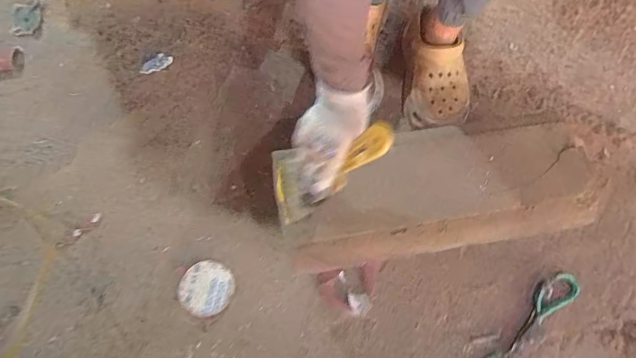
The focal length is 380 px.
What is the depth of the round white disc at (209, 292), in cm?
63.8
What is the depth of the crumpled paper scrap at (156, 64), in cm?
78.2
